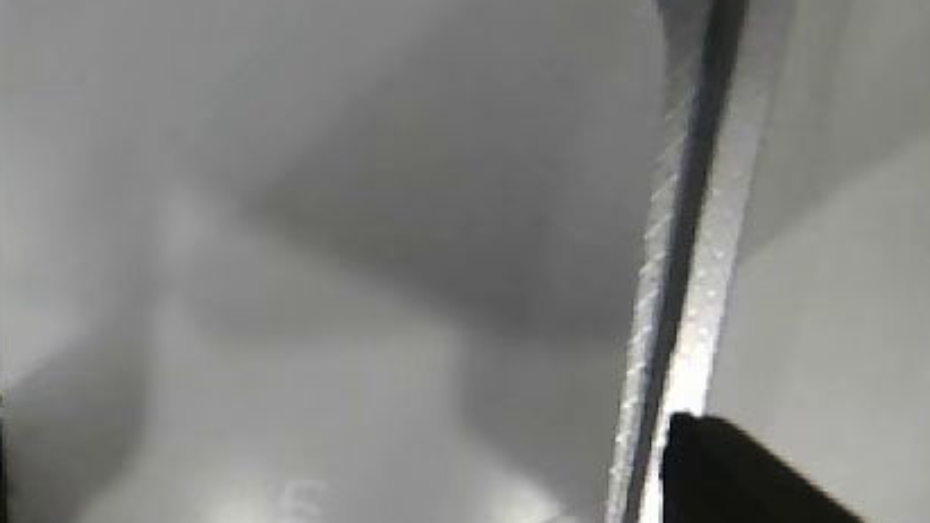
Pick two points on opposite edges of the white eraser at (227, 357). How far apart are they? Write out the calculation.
True size ~ 6.0 cm
Endpoints: (1, 357), (621, 357)
Size in pixels = 621 - 1 = 620 px
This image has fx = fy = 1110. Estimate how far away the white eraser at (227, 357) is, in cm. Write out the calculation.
Distance = focal length * true size / size in pixels = 1110 * 6.0 / 620 = 10.7 cm
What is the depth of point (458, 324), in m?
0.104
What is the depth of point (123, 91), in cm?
10.1
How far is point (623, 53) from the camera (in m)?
0.099
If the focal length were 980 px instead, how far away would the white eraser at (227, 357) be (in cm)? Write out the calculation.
Distance = focal length * true size / size in pixels = 980 * 6.0 / 620 = 9.5 cm
